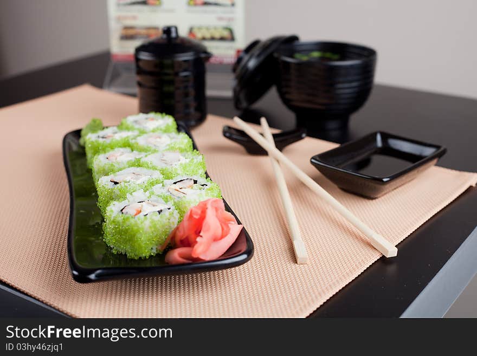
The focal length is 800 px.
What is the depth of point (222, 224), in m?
0.542
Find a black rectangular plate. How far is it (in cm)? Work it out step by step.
Location: (98, 252)
Opposite edges: (71, 208), (238, 265)
Size in pixels = sqrt((238 - 71)**2 + (265 - 208)**2) = 176 px
Real size ~ 12.1 cm
Depth = focal length * real size / size in pixels = 800 * 12.1 / 176 = 55.0 cm
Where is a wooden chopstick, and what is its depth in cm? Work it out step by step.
Location: (321, 193)
Opposite edges: (233, 118), (396, 254)
Size in pixels = sqrt((396 - 233)**2 + (254 - 118)**2) = 212 px
Real size ~ 16.5 cm
Depth = focal length * real size / size in pixels = 800 * 16.5 / 212 = 62.3 cm
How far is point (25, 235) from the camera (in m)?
0.599
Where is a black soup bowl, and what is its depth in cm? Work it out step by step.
Location: (324, 81)
Opposite edges: (276, 82), (373, 79)
Size in pixels = sqrt((373 - 276)**2 + (82 - 79)**2) = 97 px
Real size ~ 9.5 cm
Depth = focal length * real size / size in pixels = 800 * 9.5 / 97 = 78.4 cm
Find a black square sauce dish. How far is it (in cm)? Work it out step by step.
Location: (376, 162)
Opposite edges: (316, 168), (445, 151)
Size in pixels = sqrt((445 - 316)**2 + (168 - 151)**2) = 130 px
Real size ~ 11.3 cm
Depth = focal length * real size / size in pixels = 800 * 11.3 / 130 = 69.5 cm
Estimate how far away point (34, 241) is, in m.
0.591
